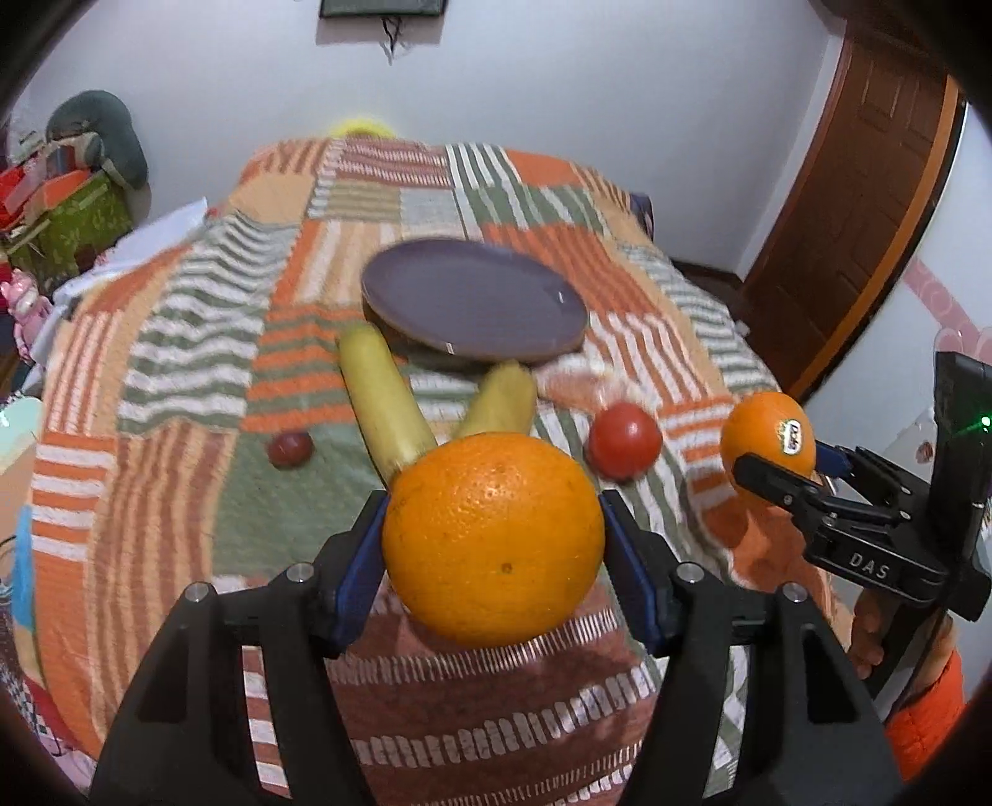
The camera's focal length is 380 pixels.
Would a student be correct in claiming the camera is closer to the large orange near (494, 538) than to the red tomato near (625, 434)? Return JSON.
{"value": "yes"}

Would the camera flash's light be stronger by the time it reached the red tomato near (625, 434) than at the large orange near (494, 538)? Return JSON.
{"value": "no"}

